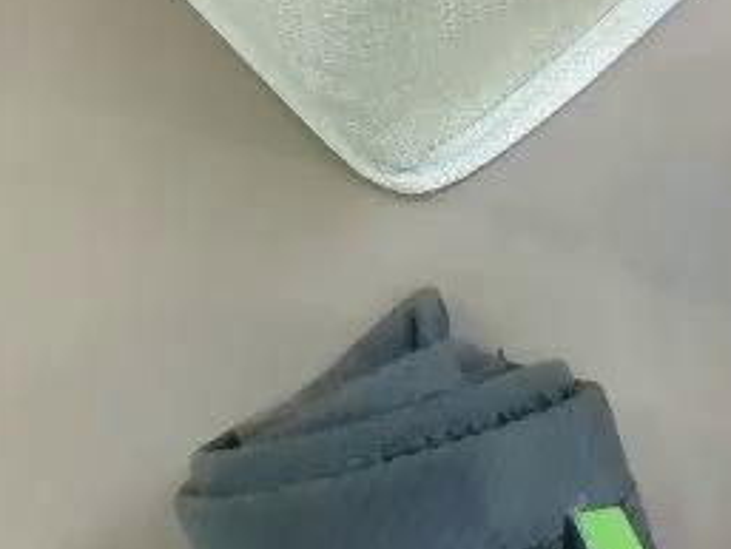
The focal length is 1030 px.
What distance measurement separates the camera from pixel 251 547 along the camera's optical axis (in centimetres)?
17.5

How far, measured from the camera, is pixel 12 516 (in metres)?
0.25

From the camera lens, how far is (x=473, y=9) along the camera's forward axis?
0.16 metres

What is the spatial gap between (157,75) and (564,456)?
142 mm

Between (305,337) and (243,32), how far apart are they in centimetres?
7.4

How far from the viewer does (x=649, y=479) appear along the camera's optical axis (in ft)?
0.79

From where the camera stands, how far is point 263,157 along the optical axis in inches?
9.93

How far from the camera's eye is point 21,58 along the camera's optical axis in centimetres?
25.8

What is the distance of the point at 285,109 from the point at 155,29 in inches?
1.61

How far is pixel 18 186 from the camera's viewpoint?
0.25 metres

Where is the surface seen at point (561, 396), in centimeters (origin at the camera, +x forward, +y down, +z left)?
(19.2, 2.3, -3.7)

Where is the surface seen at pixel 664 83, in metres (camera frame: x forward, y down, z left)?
(0.250, -0.047, -0.076)

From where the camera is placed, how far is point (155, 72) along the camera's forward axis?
0.839 feet

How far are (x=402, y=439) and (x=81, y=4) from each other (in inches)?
6.01

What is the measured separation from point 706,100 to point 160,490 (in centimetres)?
16.6

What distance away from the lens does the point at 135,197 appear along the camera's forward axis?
9.94 inches

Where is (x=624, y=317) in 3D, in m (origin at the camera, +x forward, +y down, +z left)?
(0.245, 0.010, -0.063)

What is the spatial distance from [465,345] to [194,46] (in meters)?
0.11
